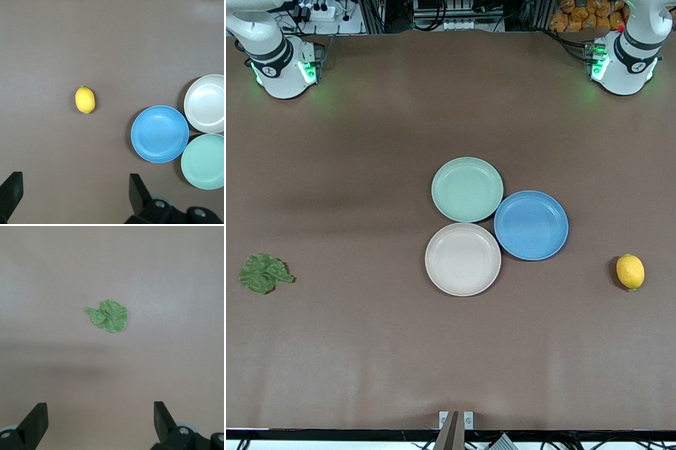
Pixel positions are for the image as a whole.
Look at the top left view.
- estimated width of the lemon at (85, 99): 6 centimeters.
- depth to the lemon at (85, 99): 57 centimeters.
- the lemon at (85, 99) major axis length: 9 centimeters.
